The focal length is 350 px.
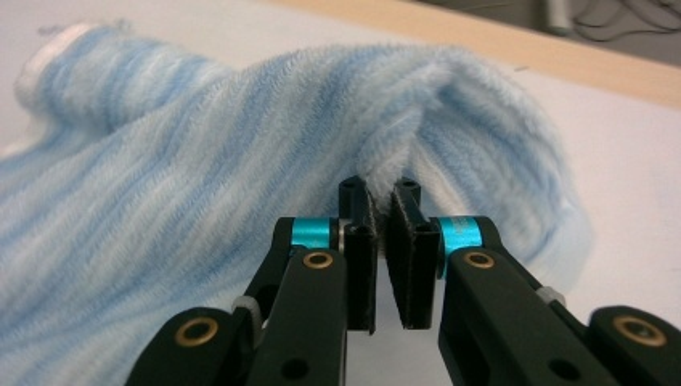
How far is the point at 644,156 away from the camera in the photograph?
0.176 meters

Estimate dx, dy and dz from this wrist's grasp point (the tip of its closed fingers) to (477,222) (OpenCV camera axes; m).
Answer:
(0.024, 0.001, -0.029)

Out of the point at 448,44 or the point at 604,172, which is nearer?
the point at 604,172

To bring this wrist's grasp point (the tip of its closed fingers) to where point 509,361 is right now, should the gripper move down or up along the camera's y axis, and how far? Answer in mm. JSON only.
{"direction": "down", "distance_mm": 17}

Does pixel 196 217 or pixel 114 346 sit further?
pixel 196 217

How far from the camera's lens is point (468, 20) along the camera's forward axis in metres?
0.239

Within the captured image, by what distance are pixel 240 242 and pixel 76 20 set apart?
198 millimetres

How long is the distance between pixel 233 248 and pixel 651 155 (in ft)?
0.677

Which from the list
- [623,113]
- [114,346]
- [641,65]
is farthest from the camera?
[641,65]

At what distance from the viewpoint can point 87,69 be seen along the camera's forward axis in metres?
0.154

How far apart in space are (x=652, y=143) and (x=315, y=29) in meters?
0.197

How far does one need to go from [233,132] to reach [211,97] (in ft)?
0.062

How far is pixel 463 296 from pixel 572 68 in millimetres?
213

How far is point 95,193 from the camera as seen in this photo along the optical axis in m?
0.130

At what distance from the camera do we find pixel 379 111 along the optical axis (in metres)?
0.118

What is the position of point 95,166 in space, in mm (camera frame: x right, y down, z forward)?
(-97, -10, 137)

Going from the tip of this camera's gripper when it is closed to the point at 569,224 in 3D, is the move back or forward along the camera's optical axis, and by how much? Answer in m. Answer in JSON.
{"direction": "forward", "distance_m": 0.038}

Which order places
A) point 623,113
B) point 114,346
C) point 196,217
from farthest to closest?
point 623,113 > point 196,217 > point 114,346

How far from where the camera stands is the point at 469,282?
0.064m

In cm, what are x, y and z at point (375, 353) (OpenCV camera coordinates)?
(1.2, 5.6, 12.2)

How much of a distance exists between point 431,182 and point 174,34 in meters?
0.186

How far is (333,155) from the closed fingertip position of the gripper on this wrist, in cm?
2.6

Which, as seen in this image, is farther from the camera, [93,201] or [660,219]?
[660,219]

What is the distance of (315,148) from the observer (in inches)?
5.08

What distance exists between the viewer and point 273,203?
0.125 metres

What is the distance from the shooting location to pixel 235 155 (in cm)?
13.1

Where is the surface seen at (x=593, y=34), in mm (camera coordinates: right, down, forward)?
(964, -601, 1318)
